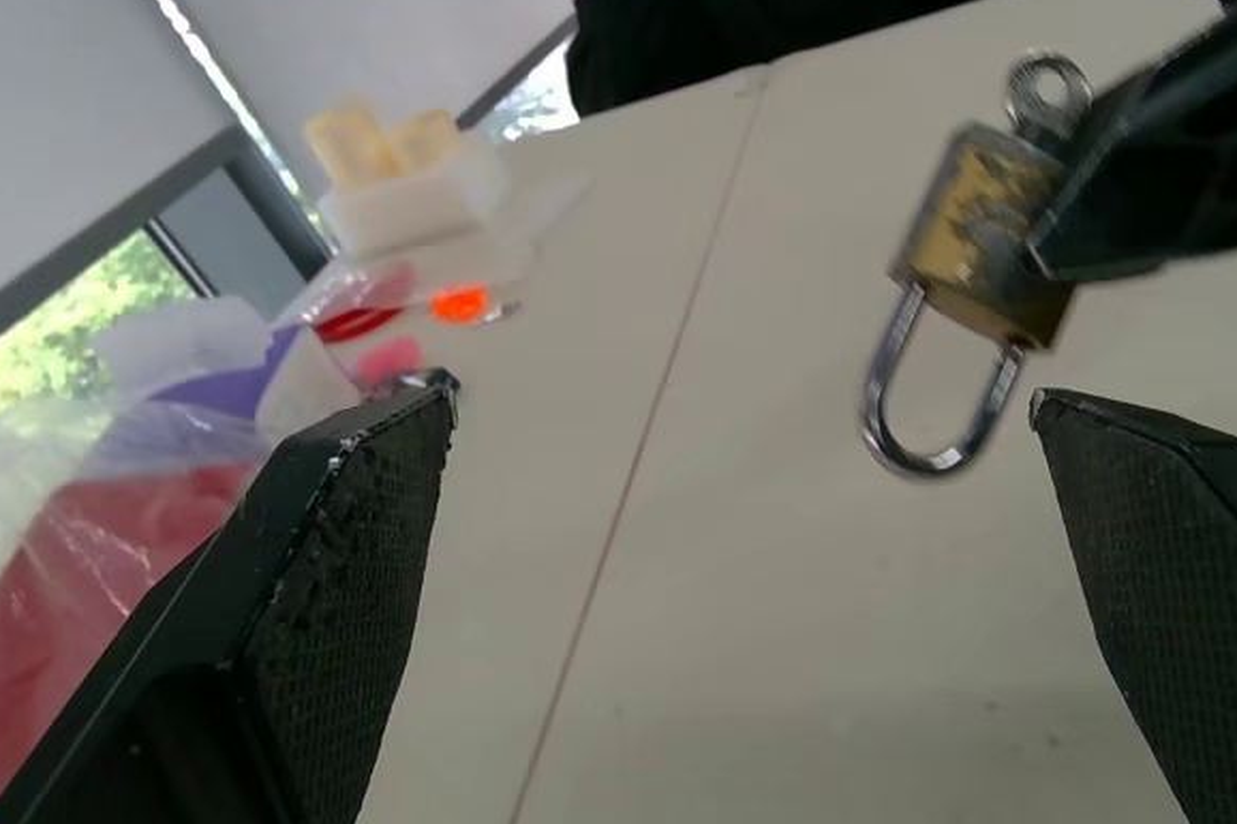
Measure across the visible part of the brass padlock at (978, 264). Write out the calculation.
Physical size ~ 2.4 cm
Endpoints: (910, 232), (1067, 306)
Size in the image = sqrt((1067 - 910)**2 + (306 - 232)**2) = 174 px
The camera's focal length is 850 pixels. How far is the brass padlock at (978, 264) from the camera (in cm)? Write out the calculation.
Distance = focal length * physical size / size in the image = 850 * 2.4 / 174 = 11.7 cm
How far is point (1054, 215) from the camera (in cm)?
11.5
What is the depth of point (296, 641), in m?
0.06
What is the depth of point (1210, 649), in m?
0.07
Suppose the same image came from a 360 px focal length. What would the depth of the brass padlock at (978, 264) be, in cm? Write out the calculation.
Distance = focal length * physical size / size in the image = 360 * 2.4 / 174 = 5.0 cm
